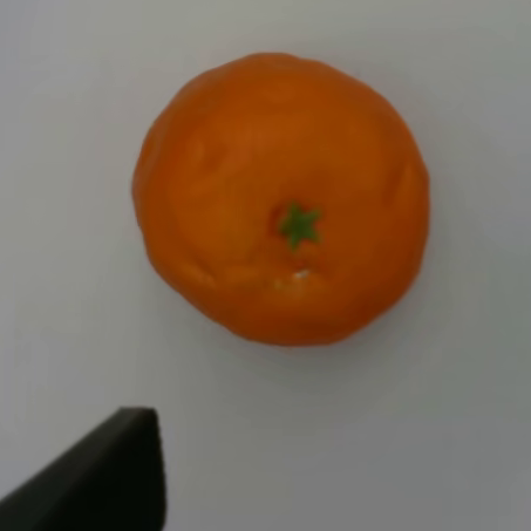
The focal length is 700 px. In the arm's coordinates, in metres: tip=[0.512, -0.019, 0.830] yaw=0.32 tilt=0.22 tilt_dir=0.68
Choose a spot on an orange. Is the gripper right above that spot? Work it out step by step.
Orange: at (283, 197)
Where the gripper would land: (341, 329)
Error right in the image ≈ -0.012 m
Error up in the image ≈ 0.033 m
Image right, in the arm's axes = (cos(yaw), sin(yaw)) = (cos(0.32), sin(0.32)) = (0.949, 0.315)
Image up, in the arm's axes = (-sin(yaw), cos(yaw)) = (-0.315, 0.949)
Move = error right * image right + error up * image up = -0.012 * (0.949, 0.315) + 0.033 * (-0.315, 0.949) = (-0.022, 0.028) m
New position = tip + move = (0.512, -0.019) + (-0.022, 0.028) = (0.490, 0.009) m
Length of the move = sqrt((-0.022)^2 + 0.028^2) = 0.036 m
Lined up (within 0.02 m)? 0.036 >= 0.02, so no
